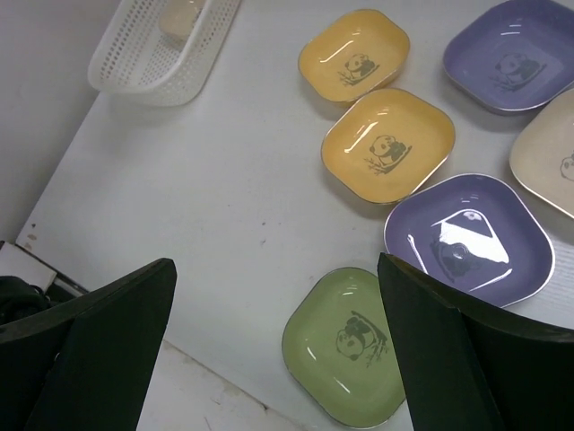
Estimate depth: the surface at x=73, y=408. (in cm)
8.0
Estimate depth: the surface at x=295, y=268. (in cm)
46.0
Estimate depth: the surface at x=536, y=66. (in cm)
42.3
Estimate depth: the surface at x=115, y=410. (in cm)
9.8
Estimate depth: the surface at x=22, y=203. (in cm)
73.0
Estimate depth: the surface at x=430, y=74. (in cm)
47.8
